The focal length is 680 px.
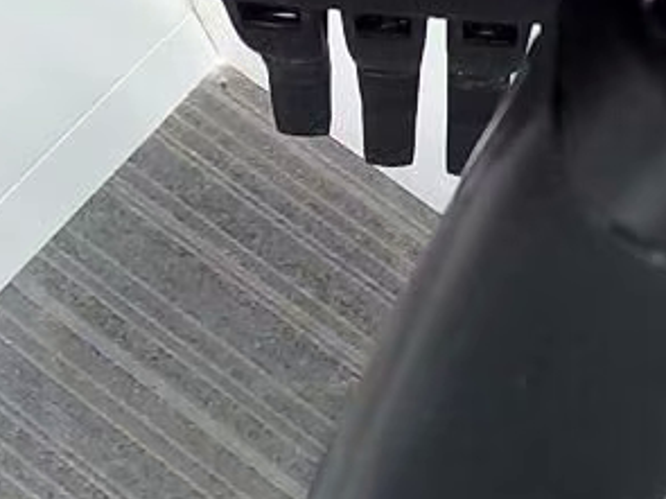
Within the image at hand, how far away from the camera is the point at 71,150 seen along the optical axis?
0.648 m

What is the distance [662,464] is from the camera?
60 mm

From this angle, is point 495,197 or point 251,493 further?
point 251,493

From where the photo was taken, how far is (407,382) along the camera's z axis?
0.067m

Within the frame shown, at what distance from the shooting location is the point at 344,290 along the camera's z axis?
664mm

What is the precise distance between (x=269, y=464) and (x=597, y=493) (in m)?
0.609

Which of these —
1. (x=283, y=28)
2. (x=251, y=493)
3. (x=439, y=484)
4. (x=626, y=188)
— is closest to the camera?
(x=626, y=188)

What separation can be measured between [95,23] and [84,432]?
1.148ft

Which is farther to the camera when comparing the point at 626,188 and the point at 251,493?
the point at 251,493

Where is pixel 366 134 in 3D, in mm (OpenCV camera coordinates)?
(8, -26, 155)

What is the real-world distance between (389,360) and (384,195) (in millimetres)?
612

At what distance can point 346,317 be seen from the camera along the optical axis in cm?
65.9

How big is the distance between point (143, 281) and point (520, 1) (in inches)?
25.86

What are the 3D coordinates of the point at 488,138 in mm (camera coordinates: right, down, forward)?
(14, -10, 59)

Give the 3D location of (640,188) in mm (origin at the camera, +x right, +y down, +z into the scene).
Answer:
(23, -4, 47)

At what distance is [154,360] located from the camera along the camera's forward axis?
67.8 centimetres

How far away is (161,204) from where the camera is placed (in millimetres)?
709

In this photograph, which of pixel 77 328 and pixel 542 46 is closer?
pixel 542 46

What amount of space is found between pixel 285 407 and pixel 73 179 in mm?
281

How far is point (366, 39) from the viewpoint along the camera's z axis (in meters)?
0.112

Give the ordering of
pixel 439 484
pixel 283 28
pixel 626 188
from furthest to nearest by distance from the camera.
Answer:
1. pixel 283 28
2. pixel 439 484
3. pixel 626 188

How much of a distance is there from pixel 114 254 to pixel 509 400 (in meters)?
0.678

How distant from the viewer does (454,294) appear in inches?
2.37
